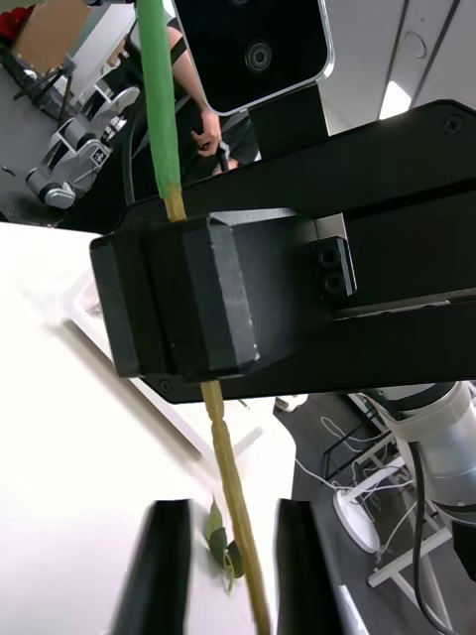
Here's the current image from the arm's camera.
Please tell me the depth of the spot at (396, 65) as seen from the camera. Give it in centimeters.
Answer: 398.1 cm.
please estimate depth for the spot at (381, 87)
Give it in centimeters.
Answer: 442.5 cm.
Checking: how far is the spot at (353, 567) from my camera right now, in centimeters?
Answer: 239.9 cm.
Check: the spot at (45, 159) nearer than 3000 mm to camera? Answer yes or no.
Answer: Yes.
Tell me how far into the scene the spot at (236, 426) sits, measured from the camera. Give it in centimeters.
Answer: 68.1 cm.
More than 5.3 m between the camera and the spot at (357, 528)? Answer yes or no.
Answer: No.
